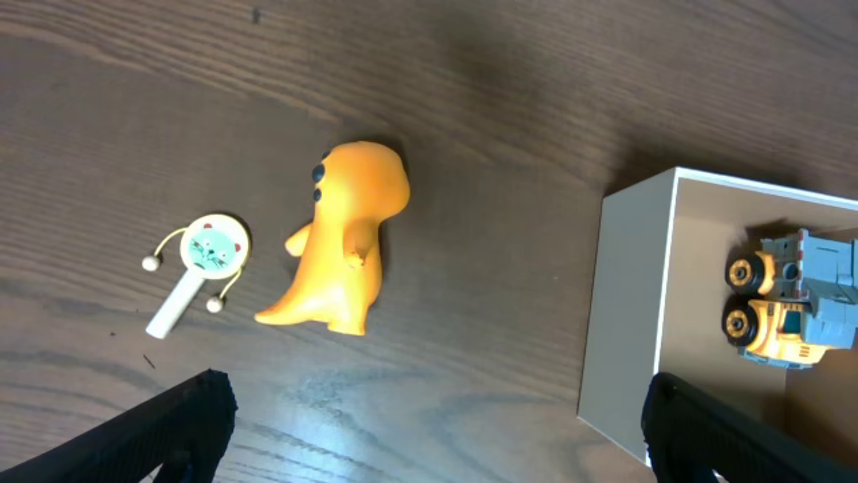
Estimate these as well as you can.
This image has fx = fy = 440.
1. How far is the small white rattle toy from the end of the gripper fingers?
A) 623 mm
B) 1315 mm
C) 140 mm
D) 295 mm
D)
